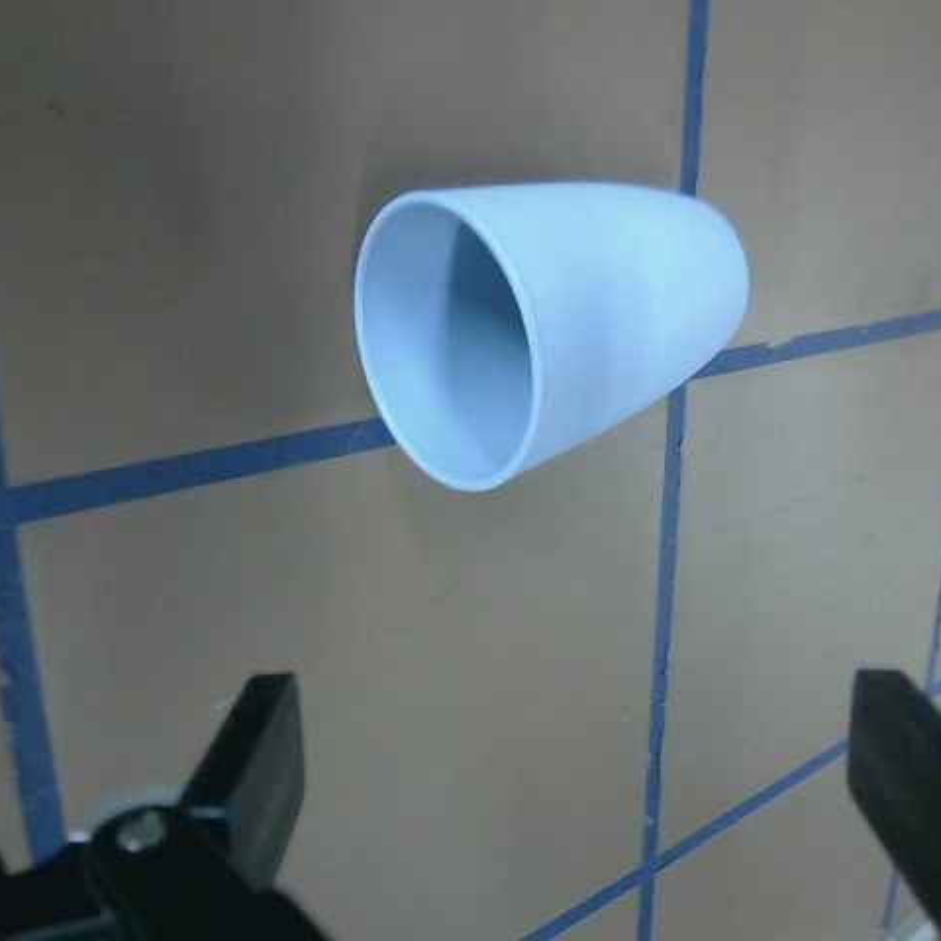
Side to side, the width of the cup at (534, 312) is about 7 centimetres.
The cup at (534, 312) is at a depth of 22 centimetres.
